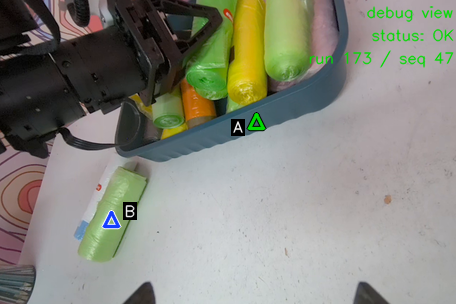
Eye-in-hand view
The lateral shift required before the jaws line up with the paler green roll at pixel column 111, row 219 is 8.8 in left.
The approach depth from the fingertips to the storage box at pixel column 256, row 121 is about 8.2 in.
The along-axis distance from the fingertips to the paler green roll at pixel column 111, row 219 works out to 9.2 in.
